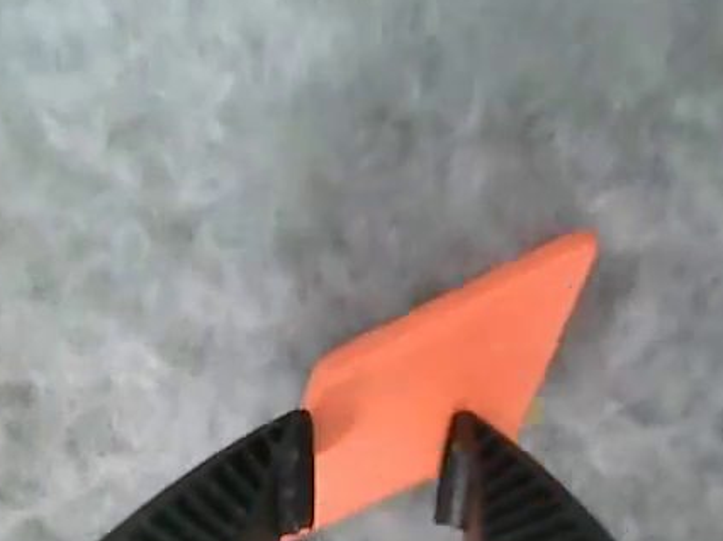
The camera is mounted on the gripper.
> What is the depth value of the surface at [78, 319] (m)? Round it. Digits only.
0.13
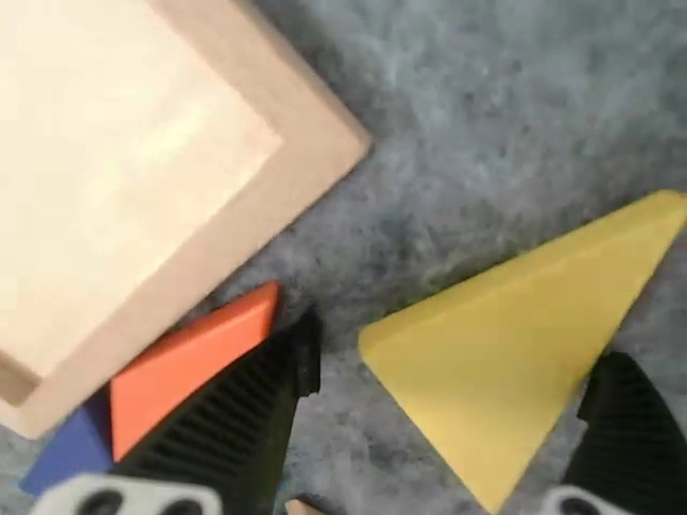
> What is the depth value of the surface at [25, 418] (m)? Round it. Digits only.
0.13
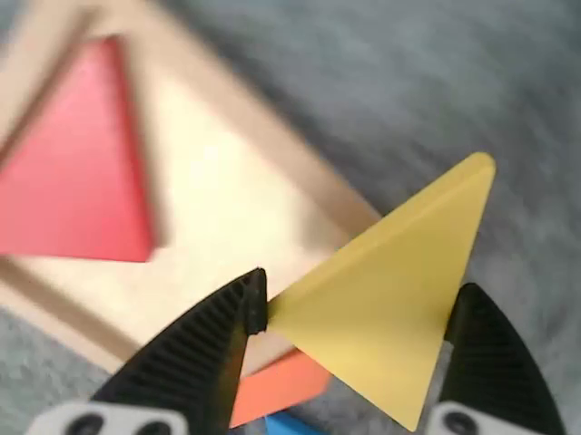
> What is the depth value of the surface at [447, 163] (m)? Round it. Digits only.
0.13
